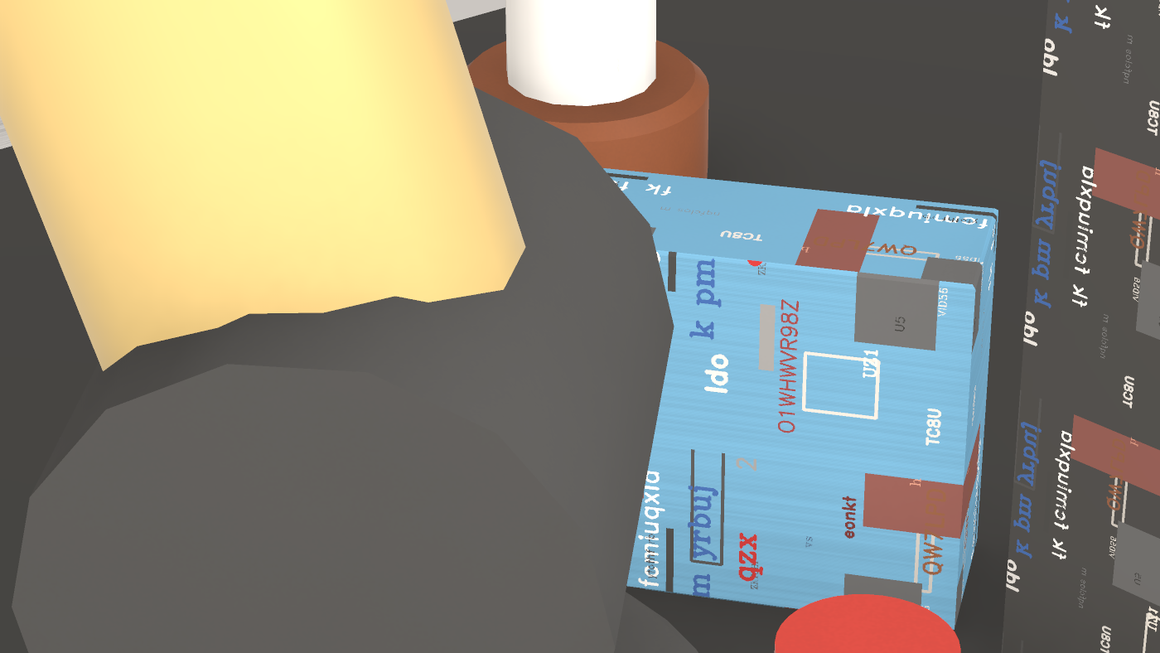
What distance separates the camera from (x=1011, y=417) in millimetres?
790

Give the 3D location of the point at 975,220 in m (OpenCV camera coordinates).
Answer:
(0.089, -0.024, 0.689)

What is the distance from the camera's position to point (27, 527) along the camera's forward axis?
53.7 centimetres

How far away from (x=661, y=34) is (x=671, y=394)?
0.33 m

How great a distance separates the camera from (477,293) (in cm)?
55.0

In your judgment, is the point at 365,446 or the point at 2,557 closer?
the point at 365,446

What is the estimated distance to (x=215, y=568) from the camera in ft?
1.76

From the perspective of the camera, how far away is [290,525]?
20.87 inches

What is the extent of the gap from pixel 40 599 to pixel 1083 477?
0.23 m

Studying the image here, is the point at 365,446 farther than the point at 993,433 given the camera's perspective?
No

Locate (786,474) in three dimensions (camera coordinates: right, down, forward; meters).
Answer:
(0.047, 0.034, 0.696)

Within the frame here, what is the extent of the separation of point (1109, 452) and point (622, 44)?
0.878 feet

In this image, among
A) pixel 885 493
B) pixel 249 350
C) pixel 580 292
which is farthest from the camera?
pixel 885 493

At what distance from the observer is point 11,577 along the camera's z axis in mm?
729

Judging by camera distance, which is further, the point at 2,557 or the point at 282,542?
the point at 2,557

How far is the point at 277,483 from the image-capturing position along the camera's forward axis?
20.71 inches

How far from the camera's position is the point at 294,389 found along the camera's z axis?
1.695 feet

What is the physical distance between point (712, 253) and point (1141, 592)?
11.9 centimetres

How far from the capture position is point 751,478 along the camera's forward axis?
2.293 feet

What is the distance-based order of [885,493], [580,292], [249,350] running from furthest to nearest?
[885,493] > [580,292] > [249,350]

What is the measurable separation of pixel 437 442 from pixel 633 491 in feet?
0.21

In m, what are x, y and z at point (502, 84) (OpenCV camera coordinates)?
(-0.023, -0.071, 0.890)
